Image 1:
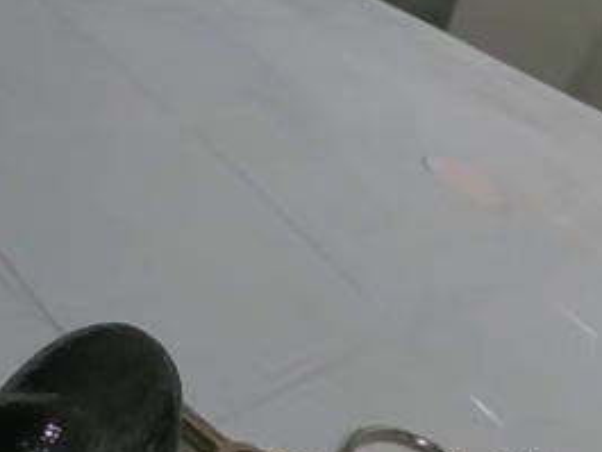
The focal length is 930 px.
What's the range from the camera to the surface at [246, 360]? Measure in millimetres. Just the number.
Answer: 228
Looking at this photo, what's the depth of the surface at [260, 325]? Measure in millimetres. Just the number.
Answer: 245
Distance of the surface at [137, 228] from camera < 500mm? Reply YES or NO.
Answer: YES
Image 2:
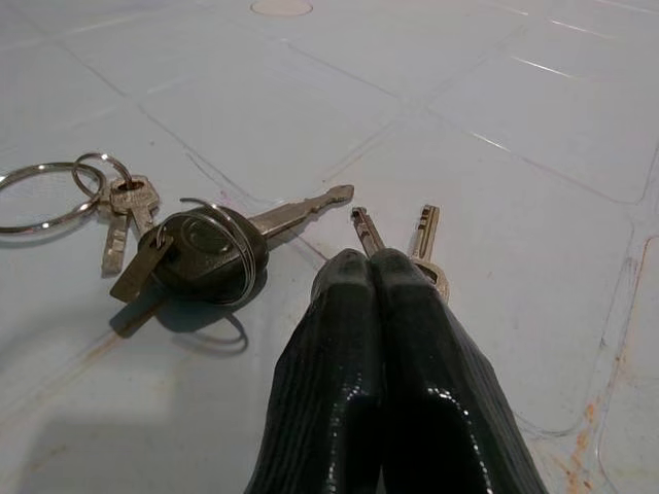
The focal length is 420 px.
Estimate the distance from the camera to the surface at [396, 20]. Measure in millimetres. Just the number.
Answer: 283
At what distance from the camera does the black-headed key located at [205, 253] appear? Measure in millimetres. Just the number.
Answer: 110
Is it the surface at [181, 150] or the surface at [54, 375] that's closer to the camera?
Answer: surface at [54, 375]
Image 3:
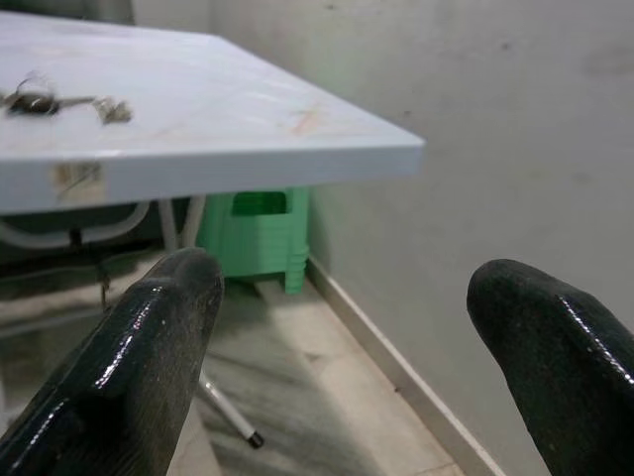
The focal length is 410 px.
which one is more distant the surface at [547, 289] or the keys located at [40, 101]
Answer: keys located at [40, 101]
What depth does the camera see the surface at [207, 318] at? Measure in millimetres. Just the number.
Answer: 94
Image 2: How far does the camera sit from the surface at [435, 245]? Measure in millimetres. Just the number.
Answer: 139
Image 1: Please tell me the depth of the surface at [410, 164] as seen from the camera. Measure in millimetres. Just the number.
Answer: 437
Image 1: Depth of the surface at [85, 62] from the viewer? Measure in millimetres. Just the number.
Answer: 360
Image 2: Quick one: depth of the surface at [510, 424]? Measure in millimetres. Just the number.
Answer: 61
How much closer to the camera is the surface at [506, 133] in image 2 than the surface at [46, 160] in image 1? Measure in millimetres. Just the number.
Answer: 83
